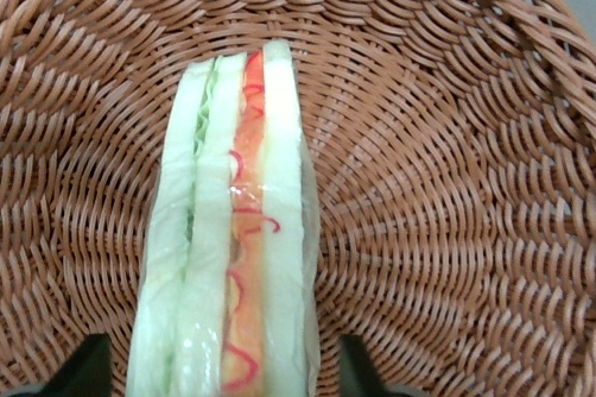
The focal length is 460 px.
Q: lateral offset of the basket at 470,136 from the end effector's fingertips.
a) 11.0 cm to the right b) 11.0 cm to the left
a)
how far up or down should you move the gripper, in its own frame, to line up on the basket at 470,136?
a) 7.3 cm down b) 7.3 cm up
b)
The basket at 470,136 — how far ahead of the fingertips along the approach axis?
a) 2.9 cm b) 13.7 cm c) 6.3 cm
c)
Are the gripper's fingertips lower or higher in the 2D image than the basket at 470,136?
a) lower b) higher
a)
